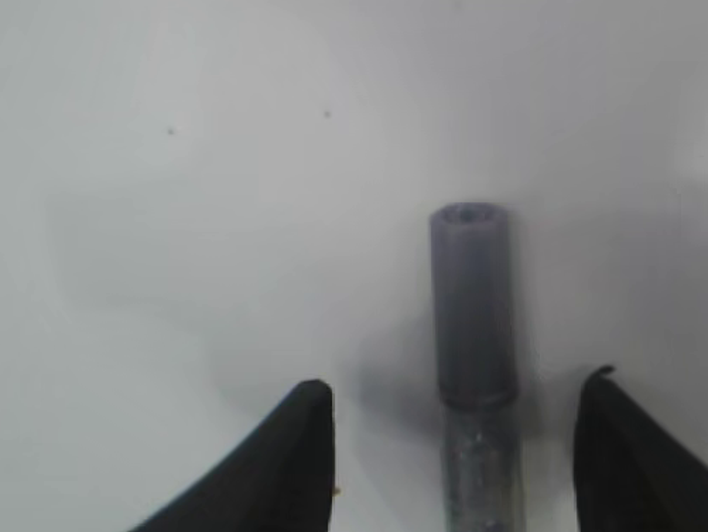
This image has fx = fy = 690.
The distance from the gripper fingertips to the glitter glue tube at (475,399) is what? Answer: 0.013 metres
